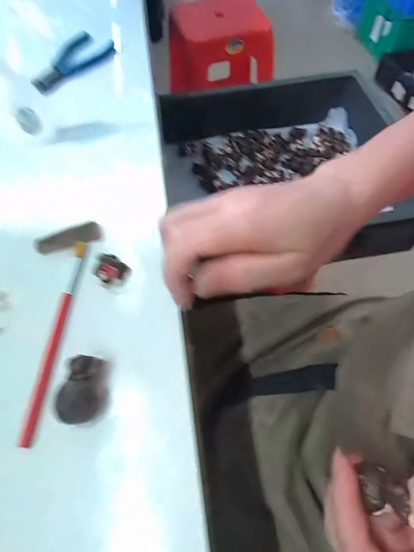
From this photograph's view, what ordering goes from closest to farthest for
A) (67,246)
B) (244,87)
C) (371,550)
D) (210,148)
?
1. (371,550)
2. (67,246)
3. (244,87)
4. (210,148)

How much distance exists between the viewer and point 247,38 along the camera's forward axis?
0.961 m

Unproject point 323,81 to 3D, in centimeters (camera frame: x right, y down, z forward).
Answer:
(24.5, -40.9, 66.3)

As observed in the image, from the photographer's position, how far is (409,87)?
1.536 m

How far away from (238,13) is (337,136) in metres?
0.542

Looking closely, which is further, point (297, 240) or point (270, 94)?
point (270, 94)

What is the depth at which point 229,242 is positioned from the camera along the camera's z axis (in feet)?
0.559

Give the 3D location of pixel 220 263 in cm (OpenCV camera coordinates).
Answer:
(0.7, -0.7, 16.9)

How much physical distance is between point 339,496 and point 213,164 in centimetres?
64.7

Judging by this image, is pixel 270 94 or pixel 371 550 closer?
pixel 371 550

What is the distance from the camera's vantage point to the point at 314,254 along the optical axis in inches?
7.07

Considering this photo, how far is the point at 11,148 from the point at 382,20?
1.901m

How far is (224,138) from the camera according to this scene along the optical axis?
2.418 ft

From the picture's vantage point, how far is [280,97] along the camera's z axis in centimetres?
68.2

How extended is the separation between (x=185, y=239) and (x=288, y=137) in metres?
0.667

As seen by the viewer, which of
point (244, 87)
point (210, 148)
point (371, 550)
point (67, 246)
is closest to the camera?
point (371, 550)

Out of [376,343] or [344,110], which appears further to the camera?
[344,110]

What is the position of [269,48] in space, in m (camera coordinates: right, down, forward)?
(0.199, -0.717, 0.995)

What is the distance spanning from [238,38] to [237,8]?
0.246ft

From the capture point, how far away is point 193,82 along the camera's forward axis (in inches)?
45.34

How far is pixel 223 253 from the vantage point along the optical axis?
0.170 metres

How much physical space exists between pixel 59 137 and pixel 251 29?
2.918 ft

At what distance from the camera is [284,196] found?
185mm
